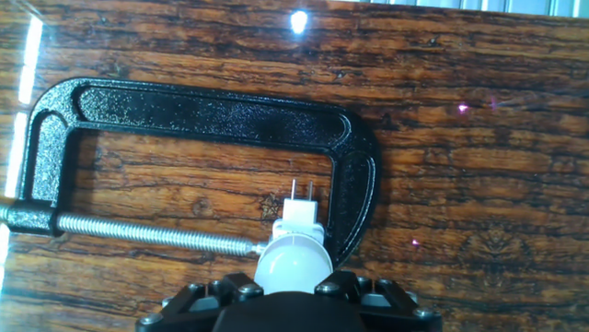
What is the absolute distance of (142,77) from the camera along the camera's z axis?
1.175 ft

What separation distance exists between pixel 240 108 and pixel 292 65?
0.058m

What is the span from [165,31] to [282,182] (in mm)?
163

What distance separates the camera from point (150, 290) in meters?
0.357

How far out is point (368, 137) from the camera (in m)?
0.345

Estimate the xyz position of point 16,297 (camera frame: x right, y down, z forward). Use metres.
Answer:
(-0.241, 0.116, 0.357)

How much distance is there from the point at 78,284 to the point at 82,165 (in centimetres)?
10.2

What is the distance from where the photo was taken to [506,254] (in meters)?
0.357

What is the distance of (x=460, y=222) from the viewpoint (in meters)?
0.357

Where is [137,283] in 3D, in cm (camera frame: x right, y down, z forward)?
(-13.6, 10.4, 35.7)

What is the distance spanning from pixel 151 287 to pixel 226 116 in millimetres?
159

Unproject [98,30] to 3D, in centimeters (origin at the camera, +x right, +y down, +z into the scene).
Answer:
(-17.0, -11.3, 35.9)

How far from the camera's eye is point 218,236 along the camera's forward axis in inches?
13.33

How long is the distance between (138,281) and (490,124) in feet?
1.083

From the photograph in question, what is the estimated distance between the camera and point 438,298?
357 mm

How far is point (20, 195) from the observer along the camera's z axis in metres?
0.341

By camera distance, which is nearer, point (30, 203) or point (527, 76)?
point (30, 203)

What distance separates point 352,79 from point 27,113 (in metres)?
0.281

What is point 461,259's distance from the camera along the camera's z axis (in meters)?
0.357
